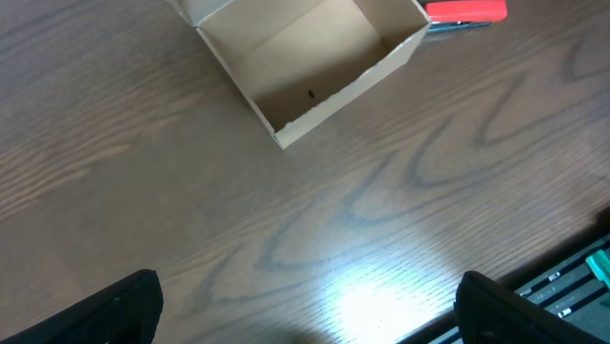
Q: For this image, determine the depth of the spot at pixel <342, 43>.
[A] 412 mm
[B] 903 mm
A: [A]
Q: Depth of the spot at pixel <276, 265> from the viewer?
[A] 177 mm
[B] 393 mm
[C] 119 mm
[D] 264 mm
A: [B]
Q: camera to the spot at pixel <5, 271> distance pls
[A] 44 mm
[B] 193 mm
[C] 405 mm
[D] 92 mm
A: [C]
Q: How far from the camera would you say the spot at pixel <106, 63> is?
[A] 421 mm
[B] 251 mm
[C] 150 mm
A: [A]
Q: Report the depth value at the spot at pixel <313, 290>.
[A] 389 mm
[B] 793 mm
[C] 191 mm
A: [A]
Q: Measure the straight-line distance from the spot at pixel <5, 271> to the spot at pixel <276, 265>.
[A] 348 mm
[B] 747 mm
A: [A]
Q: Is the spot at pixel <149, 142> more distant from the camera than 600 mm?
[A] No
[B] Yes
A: [A]
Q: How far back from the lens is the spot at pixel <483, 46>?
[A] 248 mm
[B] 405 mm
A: [B]
